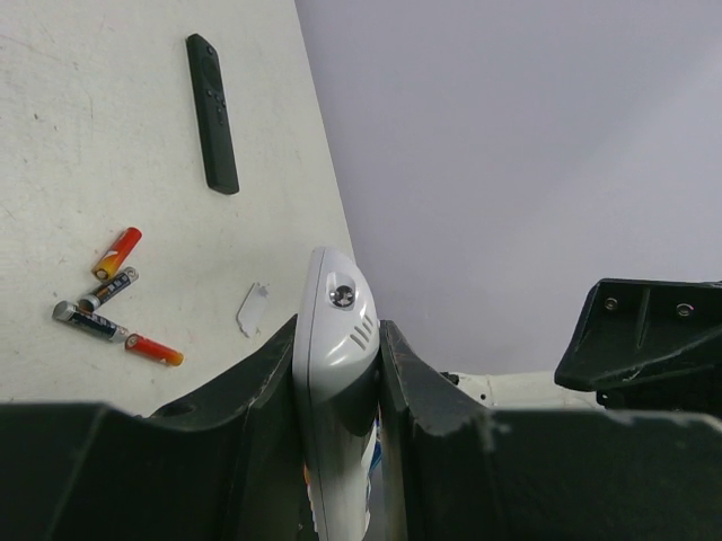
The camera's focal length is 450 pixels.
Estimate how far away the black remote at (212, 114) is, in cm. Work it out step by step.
Actual size ≈ 15.2 cm
Edge pixels: (200, 36), (224, 192)
Size in the image = √((224 − 200)² + (192 − 36)²) = 158 px
Distance = focal length × actual size ÷ size in the image = 450 × 15.2 ÷ 158 = 43.3 cm
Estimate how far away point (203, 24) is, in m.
0.45
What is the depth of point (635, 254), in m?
0.74
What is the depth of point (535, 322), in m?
0.80
